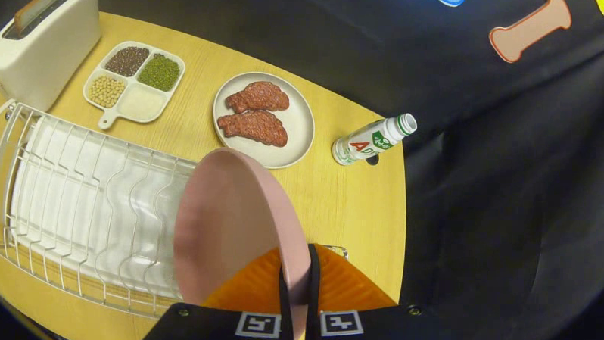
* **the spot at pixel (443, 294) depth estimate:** 64.9 cm
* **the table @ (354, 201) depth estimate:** 52.4 cm
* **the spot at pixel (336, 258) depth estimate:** 12.2 cm
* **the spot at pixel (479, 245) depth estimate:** 61.7 cm
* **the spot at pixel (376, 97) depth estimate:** 61.7 cm
